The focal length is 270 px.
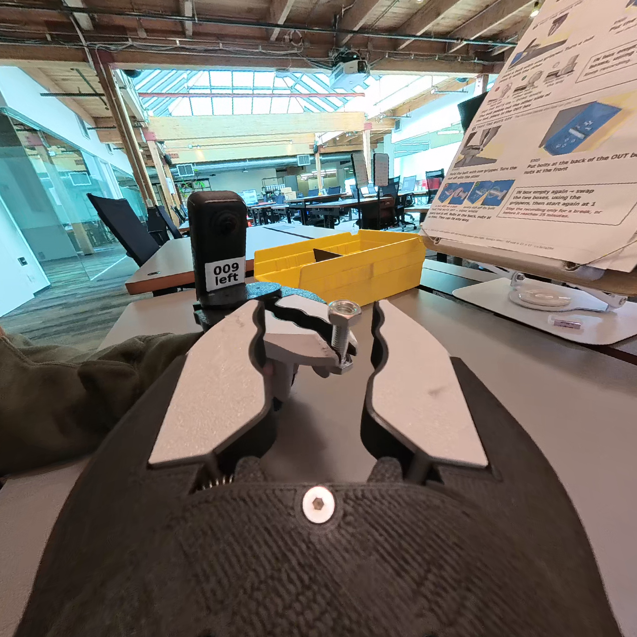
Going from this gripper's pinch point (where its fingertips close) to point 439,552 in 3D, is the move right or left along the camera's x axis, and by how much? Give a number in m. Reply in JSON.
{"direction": "right", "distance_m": 0.020}

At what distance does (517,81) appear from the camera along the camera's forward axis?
384 mm

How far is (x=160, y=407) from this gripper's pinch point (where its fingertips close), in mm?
90

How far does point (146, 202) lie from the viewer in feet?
14.933

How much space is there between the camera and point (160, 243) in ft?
11.045

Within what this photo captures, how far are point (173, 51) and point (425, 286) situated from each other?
17.998 ft

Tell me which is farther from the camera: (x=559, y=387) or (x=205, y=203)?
(x=559, y=387)

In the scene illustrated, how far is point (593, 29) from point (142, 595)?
1.922 ft

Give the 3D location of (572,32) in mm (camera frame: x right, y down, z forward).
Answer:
(320, -361, 337)

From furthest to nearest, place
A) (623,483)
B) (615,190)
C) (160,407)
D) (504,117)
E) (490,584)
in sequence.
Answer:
(504,117), (615,190), (623,483), (160,407), (490,584)

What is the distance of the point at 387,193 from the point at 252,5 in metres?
3.186

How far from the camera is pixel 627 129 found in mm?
256

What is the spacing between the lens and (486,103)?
16.59 inches

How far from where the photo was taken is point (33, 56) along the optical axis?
340.5cm

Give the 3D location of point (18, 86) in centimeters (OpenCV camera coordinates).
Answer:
(-427.8, -331.3, 380.9)

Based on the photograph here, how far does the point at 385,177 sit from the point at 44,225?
206.43 inches

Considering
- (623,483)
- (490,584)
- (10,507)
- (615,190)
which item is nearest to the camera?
(490,584)

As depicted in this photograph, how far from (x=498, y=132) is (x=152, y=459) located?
0.532m

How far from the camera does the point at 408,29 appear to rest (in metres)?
4.381

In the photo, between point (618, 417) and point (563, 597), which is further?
point (618, 417)

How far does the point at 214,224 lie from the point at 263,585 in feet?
0.717

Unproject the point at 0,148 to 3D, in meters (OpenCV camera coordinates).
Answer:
(-4.447, -2.370, 3.733)

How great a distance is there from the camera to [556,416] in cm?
22.8

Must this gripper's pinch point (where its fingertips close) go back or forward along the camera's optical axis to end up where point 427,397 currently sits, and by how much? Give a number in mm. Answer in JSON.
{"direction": "back", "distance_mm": 68}

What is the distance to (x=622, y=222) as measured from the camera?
0.787 feet

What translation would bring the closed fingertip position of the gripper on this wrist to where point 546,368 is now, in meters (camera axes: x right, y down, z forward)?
(0.243, 0.061, 0.141)

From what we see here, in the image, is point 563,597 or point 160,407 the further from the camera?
point 160,407
